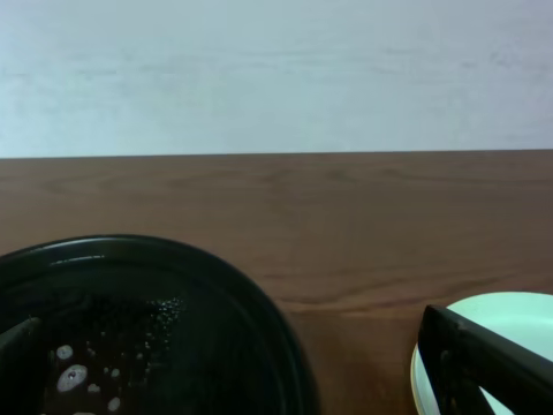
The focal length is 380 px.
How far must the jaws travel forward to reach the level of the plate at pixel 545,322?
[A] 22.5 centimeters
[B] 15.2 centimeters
[B] 15.2 centimeters
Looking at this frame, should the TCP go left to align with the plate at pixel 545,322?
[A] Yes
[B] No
[B] No
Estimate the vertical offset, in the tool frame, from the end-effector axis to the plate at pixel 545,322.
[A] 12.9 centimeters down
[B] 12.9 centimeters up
[A] 12.9 centimeters down
